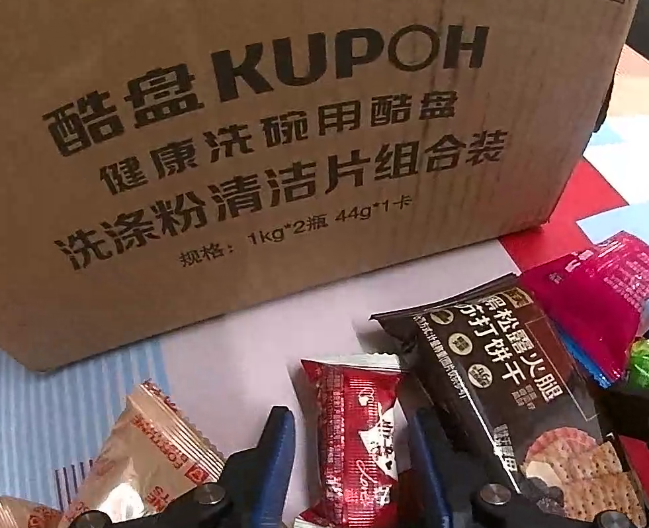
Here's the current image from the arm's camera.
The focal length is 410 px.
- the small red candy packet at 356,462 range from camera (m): 0.10
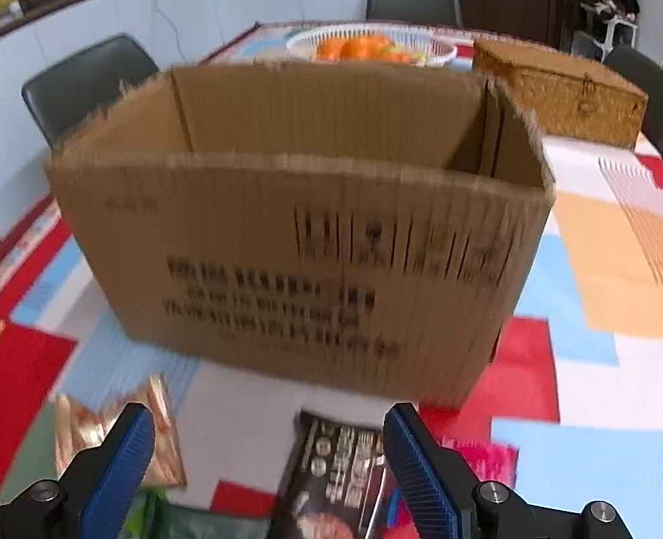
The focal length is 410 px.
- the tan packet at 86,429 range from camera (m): 0.19
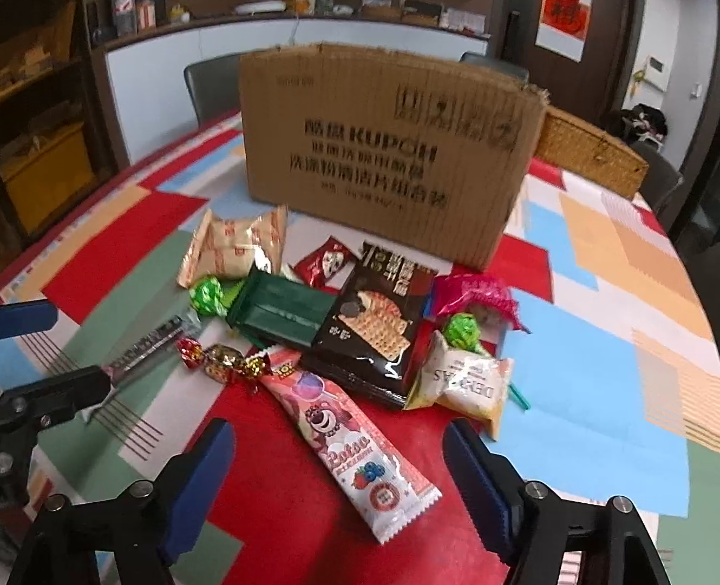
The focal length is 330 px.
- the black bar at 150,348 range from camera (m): 0.18
